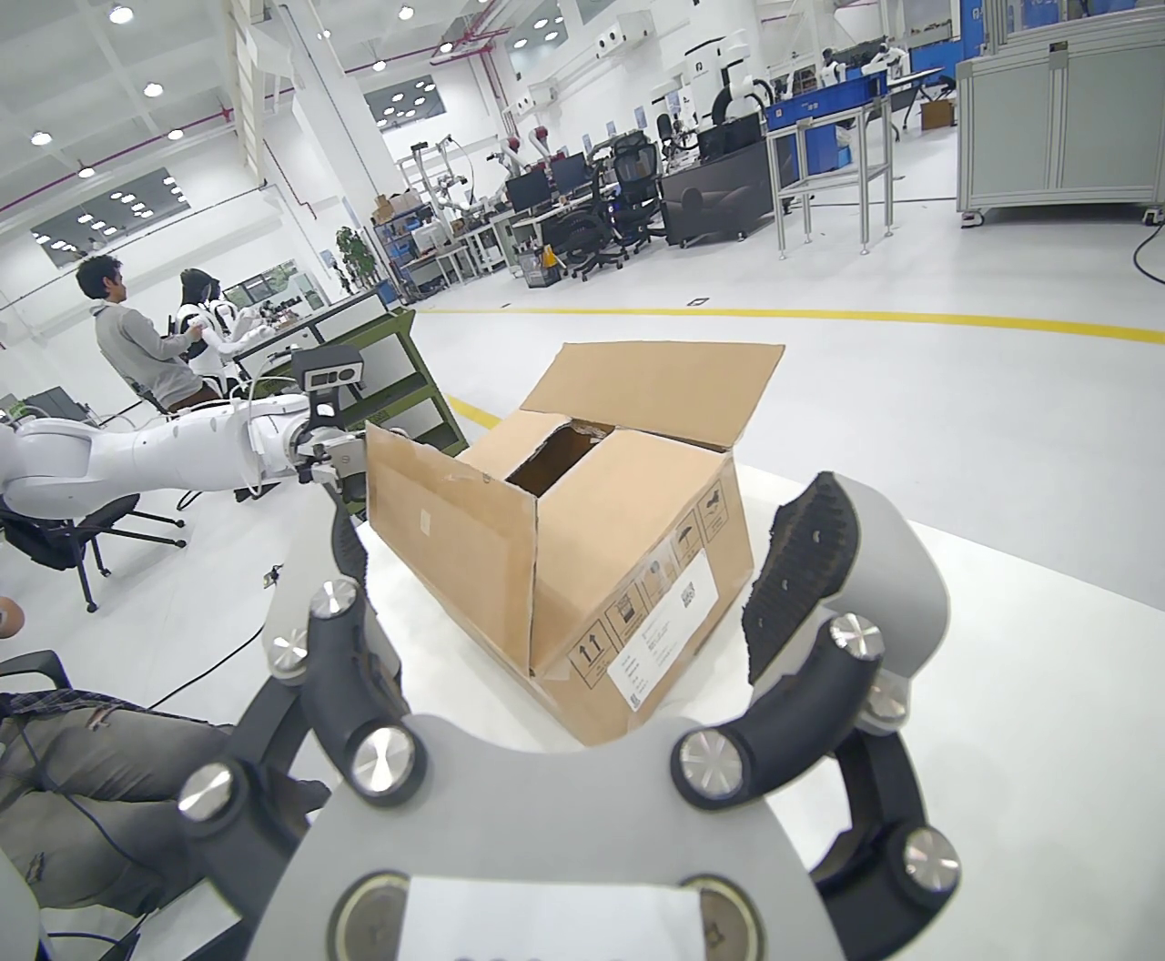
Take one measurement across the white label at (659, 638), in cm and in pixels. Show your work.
True size ≈ 12.6 cm
Edges: (620, 692), (711, 570)
Size in pixels = √((711 - 620)² + (692 - 570)²) = 152 px
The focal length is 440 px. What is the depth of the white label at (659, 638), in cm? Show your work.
Depth = focal length · true size / size in pixels = 440 · 12.6 / 152 = 36.5 cm
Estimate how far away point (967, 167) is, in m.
2.348
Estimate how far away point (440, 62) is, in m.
5.733
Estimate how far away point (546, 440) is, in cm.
50.1
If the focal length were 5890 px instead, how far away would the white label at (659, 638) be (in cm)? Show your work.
Depth = focal length · true size / size in pixels = 5890 · 12.6 / 152 = 488.2 cm
